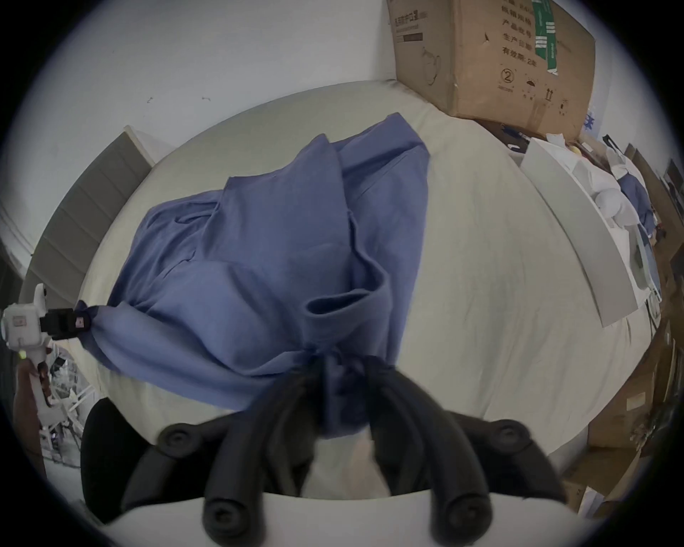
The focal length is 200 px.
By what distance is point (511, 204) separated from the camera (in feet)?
0.612

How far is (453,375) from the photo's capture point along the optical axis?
0.124 m

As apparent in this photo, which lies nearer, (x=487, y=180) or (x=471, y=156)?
(x=487, y=180)

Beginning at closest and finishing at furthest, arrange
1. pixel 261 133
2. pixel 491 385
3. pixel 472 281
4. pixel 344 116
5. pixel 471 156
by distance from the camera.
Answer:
pixel 491 385 < pixel 472 281 < pixel 471 156 < pixel 344 116 < pixel 261 133

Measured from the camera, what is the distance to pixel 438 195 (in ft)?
0.674

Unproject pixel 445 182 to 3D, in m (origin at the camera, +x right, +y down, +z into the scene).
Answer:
(0.130, -0.115, 0.216)

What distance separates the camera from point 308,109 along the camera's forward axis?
0.448 m

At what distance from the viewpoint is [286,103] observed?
1.847 ft

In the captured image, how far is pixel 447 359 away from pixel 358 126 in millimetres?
404

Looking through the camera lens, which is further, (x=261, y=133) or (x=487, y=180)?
(x=261, y=133)

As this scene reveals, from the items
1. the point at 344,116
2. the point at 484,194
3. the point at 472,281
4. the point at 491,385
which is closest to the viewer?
the point at 491,385

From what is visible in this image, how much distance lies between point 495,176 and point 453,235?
15.4cm

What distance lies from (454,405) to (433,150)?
323 millimetres

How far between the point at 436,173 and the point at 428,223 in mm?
94

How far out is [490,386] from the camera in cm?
11.2

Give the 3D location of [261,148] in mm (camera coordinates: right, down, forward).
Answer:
(-168, -262, 350)

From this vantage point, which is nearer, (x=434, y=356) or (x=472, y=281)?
(x=434, y=356)

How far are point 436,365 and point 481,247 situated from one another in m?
0.121

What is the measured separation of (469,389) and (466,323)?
0.172 feet

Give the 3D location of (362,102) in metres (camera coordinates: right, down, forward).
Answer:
(0.057, -0.460, 0.416)

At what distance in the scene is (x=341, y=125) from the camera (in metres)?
0.338

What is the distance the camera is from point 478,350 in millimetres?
128

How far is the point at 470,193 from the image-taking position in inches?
7.95
